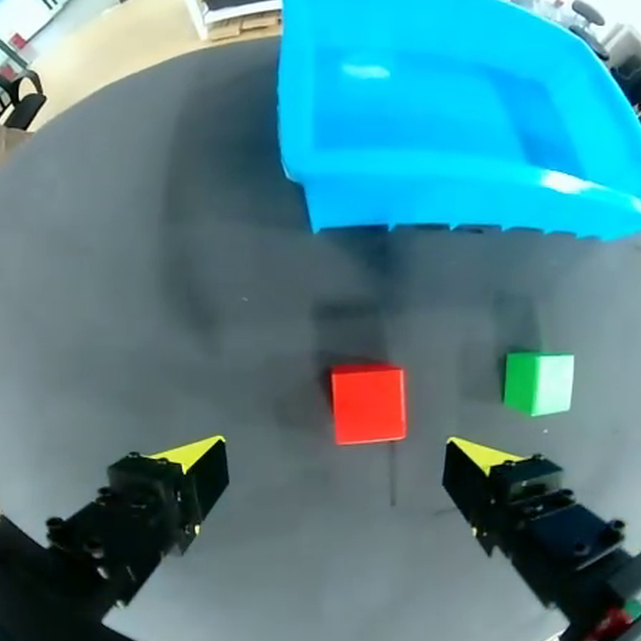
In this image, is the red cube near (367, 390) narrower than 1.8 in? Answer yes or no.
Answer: Yes
